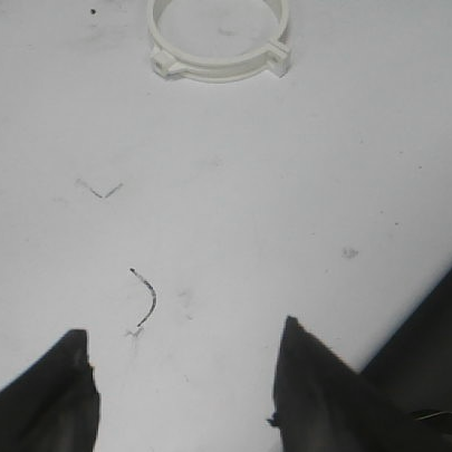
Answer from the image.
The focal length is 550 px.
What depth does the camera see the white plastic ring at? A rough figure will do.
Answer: roughly 442 mm
